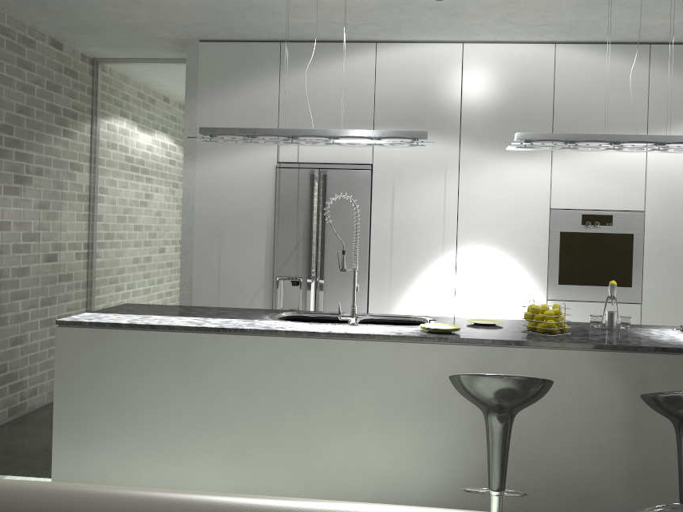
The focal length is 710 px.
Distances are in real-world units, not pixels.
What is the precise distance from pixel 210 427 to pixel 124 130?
11.8ft

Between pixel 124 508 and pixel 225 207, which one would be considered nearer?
pixel 124 508

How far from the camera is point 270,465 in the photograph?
374 centimetres

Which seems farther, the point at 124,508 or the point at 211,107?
the point at 211,107

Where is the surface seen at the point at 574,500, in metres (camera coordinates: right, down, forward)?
(1.17, 1.23, 3.55)

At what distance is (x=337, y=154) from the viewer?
18.2ft

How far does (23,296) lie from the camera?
18.1 feet

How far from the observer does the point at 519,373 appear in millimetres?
3562

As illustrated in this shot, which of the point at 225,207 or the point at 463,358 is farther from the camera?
the point at 225,207

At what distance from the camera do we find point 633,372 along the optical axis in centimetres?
349

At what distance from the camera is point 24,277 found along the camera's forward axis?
18.1 ft

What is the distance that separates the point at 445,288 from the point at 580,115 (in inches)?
65.8

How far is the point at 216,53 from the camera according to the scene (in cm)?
564

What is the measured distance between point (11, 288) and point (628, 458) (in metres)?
4.37

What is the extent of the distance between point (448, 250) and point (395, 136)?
1534 mm

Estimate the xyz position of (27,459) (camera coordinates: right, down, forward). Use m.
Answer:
(-1.98, 1.28, 4.56)

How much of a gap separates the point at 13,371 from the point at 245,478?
8.54 ft

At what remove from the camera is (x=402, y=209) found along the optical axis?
550 cm

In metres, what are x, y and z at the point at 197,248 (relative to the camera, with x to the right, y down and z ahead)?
(-1.15, -0.06, 5.71)

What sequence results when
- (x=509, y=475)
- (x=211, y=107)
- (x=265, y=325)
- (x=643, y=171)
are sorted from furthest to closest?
(x=211, y=107), (x=643, y=171), (x=265, y=325), (x=509, y=475)

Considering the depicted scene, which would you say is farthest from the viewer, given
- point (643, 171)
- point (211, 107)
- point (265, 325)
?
point (211, 107)

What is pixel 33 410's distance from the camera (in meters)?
5.69

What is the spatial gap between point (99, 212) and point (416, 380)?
3.99 meters
